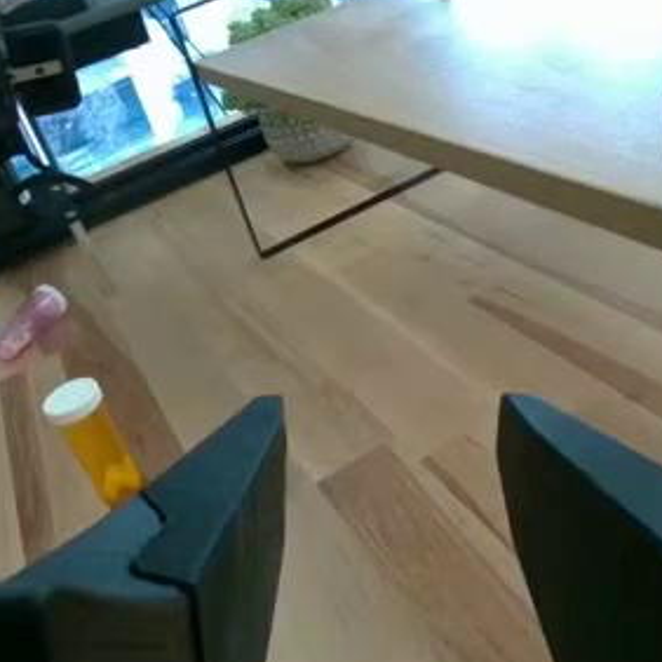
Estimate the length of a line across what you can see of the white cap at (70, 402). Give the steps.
True size ≈ 2.5 cm
Opposite edges: (48, 416), (99, 386)
Size in the image = √((99 − 48)² + (416 − 386)²) = 59 px
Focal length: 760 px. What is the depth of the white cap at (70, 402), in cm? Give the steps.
Distance = focal length × true size ÷ size in the image = 760 × 2.5 ÷ 59 = 32.2 cm
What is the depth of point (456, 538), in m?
0.295
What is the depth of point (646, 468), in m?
0.080
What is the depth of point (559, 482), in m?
0.084
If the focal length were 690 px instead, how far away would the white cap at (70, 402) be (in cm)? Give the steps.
Distance = focal length × true size ÷ size in the image = 690 × 2.5 ÷ 59 = 29.2 cm
